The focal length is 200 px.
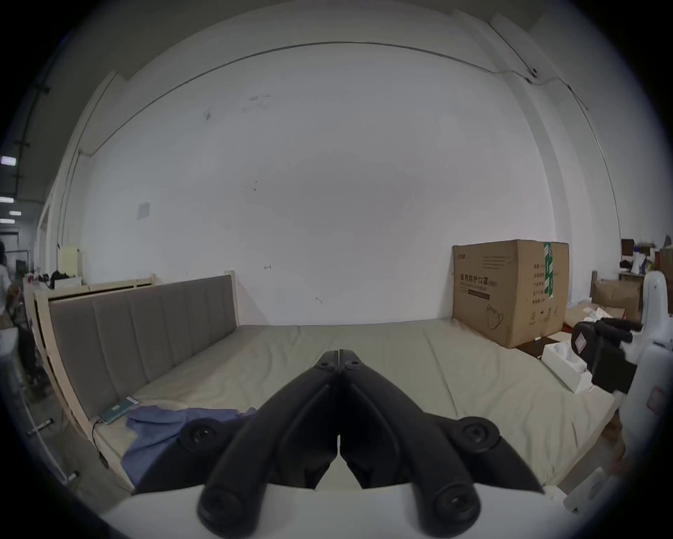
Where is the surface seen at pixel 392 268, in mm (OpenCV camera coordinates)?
(357, -14, 1242)

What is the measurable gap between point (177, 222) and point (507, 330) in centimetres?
225.5

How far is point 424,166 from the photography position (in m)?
1.19

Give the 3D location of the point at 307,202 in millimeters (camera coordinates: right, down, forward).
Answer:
(-186, -436, 1229)

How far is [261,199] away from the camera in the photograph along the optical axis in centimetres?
123.2

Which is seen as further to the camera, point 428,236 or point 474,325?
point 428,236

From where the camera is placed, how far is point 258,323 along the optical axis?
1275mm

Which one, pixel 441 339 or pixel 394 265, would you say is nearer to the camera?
pixel 441 339

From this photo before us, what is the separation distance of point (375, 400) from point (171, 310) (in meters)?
0.93

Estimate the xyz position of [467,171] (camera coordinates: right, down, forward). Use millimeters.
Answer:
(983, -744, 1179)

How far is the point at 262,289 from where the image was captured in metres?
1.26

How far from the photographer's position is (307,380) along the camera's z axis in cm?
8.1

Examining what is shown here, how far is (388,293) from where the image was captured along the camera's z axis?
1.25m

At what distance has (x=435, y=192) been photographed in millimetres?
1201

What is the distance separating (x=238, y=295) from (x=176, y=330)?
616 mm

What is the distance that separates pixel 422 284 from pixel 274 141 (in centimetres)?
144.1

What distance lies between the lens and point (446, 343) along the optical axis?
0.83 metres

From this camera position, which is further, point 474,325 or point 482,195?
point 482,195

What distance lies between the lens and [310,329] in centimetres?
117.8

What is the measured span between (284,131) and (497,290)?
5.495ft

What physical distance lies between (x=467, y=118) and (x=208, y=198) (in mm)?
2219

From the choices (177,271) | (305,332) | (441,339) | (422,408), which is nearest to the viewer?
(422,408)

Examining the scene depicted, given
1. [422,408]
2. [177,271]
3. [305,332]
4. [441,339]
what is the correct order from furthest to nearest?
[177,271] → [305,332] → [441,339] → [422,408]
